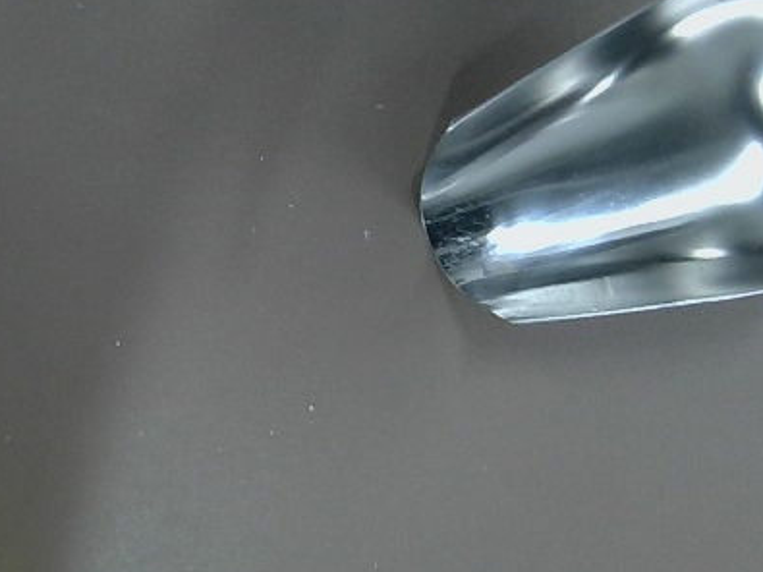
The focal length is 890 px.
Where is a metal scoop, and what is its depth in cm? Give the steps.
Pixel: (661, 142)
Endpoints: (633, 14), (673, 309)
Size in the image = sqrt((673 - 633)^2 + (309 - 14)^2) = 298 px
Real size ≈ 9.2 cm
Distance = focal length * real size / size in the image = 890 * 9.2 / 298 = 27.5 cm
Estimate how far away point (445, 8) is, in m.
0.299
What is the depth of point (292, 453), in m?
0.312
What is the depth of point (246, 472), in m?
0.313
